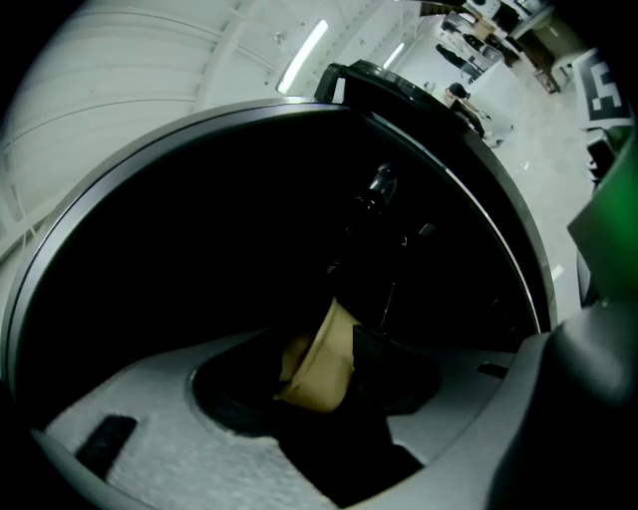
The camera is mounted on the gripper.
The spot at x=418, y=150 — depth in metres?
0.117 metres.
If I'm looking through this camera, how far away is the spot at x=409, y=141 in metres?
0.117 metres.
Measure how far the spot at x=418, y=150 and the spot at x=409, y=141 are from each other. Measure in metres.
0.013 metres.
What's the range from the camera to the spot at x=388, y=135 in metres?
0.119 metres.
